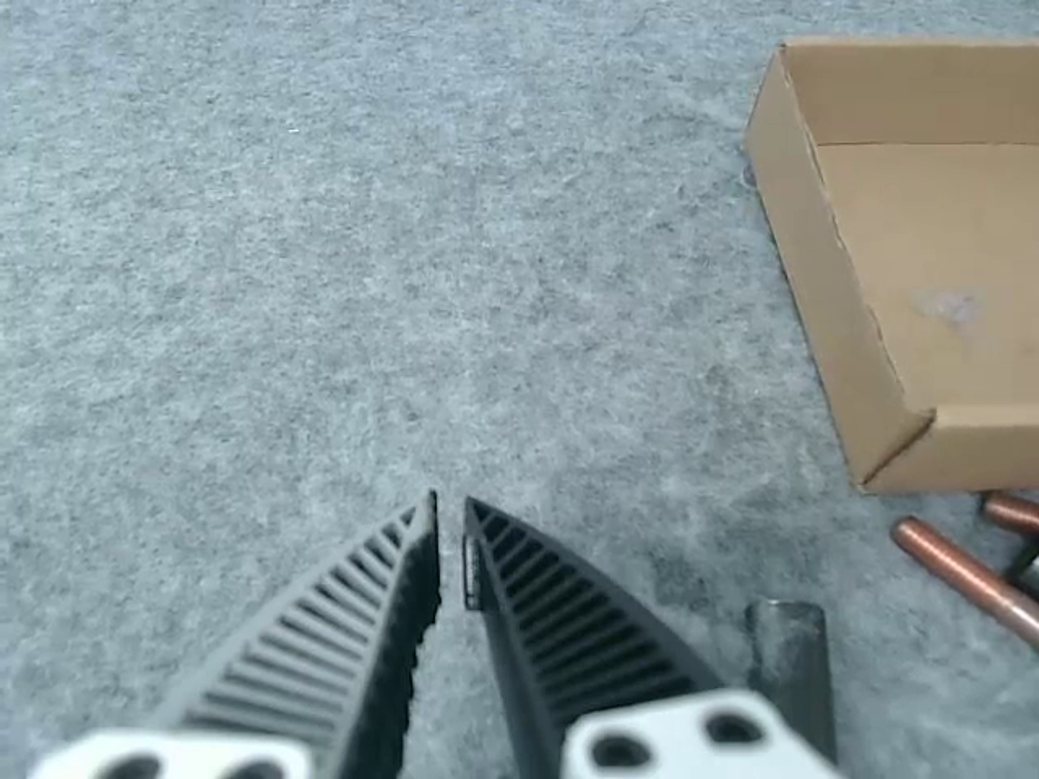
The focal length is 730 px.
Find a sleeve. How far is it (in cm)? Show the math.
Position in the image: (791, 651)
Opposite edges: (747, 684), (830, 678)
Span in pixels = sqrt((830 - 747)**2 + (684 - 678)**2) = 83 px
Physical span ~ 1.8 cm
Depth = focal length * physical span / span in pixels = 730 * 1.8 / 83 = 15.8 cm
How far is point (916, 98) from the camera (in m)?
0.245
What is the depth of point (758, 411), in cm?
20.2
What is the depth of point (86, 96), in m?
0.265
